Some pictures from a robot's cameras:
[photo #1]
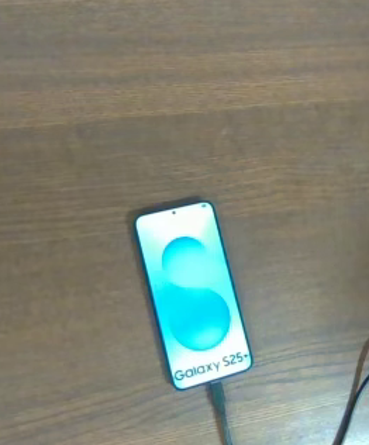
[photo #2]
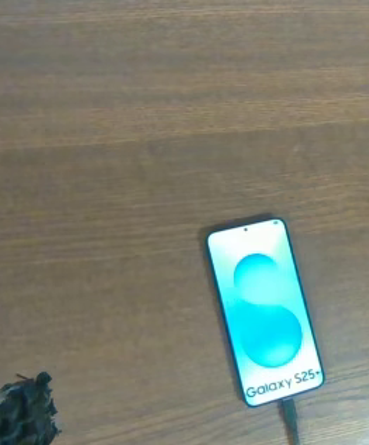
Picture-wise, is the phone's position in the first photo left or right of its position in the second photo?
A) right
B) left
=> B) left
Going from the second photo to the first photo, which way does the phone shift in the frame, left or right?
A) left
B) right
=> A) left
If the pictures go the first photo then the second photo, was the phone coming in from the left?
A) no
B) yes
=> B) yes
